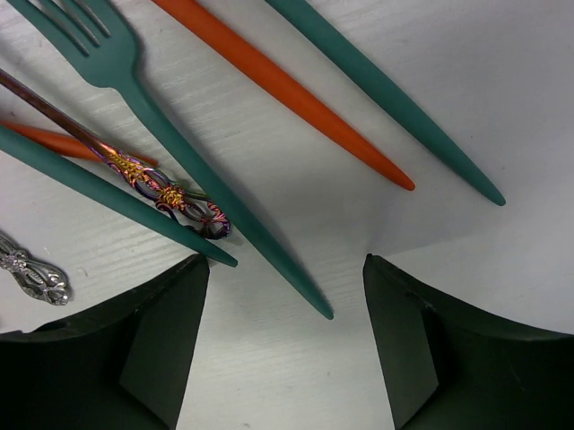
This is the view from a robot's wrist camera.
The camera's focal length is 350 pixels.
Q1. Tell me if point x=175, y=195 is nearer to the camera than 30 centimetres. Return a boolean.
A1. true

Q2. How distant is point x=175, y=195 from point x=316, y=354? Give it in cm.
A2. 10.7

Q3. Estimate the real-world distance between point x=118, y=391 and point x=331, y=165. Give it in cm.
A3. 9.6

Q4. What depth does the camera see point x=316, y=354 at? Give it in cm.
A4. 17.9

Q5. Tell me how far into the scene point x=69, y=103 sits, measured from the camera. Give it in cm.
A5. 11.8

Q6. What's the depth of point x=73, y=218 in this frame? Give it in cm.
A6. 13.8

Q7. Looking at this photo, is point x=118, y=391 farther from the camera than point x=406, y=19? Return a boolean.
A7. false

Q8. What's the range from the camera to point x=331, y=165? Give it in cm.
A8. 13.2

